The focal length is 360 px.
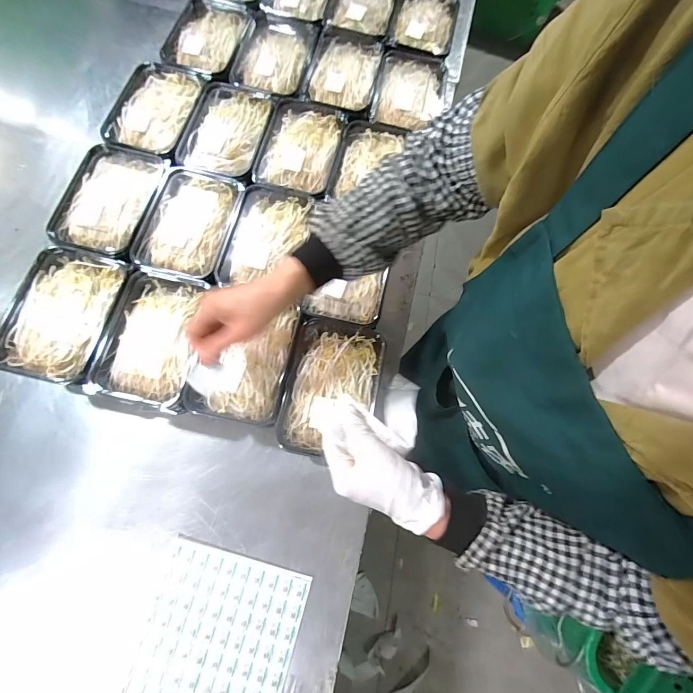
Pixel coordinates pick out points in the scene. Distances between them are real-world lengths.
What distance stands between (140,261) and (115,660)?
544mm

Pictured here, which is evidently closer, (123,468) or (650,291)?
(650,291)

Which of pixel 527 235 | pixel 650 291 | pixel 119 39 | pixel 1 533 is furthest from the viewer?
pixel 119 39

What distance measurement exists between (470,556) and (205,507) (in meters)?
0.399

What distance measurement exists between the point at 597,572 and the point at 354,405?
25.0 centimetres

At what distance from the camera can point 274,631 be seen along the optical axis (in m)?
0.504

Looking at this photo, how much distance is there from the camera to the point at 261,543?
0.535m

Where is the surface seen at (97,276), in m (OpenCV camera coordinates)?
(-0.354, -0.099, 0.513)

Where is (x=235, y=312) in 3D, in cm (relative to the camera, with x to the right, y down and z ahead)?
(-11.3, -3.5, 36.6)

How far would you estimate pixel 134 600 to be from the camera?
1.651ft

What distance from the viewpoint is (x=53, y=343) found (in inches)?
18.51

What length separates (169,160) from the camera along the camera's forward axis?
0.567m

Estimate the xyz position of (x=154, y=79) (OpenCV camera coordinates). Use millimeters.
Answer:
(-323, -449, 609)

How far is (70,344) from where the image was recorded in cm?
47.4

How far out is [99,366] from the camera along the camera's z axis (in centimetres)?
47.6

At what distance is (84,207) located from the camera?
54.3 cm

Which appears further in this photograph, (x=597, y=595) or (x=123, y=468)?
(x=123, y=468)

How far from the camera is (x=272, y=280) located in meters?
0.364

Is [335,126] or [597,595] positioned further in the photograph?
[335,126]

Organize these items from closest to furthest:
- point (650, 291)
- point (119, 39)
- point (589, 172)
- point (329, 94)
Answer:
point (650, 291) < point (589, 172) < point (329, 94) < point (119, 39)

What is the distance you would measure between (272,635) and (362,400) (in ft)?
1.160

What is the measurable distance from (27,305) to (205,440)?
0.979ft

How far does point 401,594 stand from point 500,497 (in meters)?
1.145
